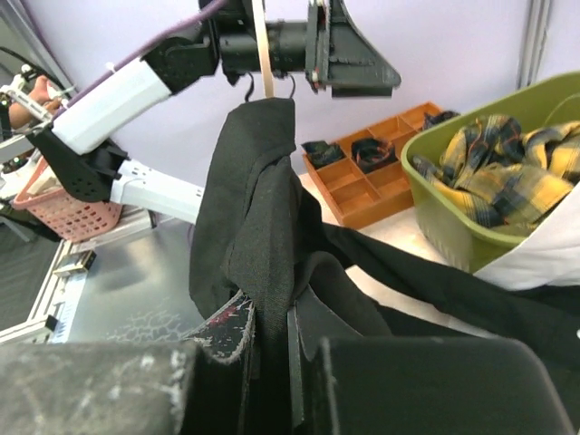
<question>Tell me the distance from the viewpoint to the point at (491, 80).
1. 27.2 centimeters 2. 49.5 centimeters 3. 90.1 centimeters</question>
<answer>3</answer>
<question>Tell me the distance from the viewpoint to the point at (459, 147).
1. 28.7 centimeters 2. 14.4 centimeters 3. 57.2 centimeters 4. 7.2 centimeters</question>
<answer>3</answer>
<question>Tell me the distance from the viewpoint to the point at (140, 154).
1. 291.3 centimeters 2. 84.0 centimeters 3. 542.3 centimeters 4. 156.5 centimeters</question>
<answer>2</answer>
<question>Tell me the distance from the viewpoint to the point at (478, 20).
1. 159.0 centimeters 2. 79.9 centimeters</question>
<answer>2</answer>
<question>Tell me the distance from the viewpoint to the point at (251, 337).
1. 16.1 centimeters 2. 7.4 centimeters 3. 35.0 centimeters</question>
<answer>2</answer>
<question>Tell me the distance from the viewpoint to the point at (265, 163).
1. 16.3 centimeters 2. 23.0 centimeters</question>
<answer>1</answer>
